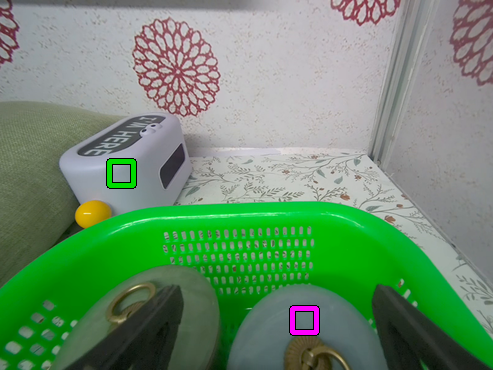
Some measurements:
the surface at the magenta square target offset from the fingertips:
right: 14 millimeters, down: 24 millimeters, forward: 6 millimeters
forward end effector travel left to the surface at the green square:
153 millimeters
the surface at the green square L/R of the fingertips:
left
